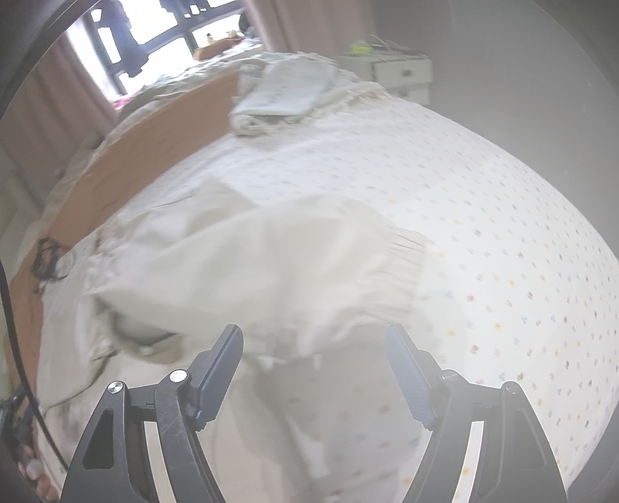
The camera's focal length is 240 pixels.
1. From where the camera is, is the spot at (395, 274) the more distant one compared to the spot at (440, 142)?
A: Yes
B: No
B
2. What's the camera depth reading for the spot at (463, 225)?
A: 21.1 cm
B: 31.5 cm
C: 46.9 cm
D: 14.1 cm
A
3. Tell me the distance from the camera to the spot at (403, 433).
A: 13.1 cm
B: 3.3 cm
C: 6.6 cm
A
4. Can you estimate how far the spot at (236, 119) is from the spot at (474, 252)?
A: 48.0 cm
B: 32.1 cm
A
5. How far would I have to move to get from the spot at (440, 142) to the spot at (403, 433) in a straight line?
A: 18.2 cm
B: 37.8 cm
B
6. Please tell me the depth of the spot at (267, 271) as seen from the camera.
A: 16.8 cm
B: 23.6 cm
A
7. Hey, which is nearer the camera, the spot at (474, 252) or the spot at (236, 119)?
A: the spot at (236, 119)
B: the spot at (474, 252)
B
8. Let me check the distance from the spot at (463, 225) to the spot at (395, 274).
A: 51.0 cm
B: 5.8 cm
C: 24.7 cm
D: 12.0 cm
D
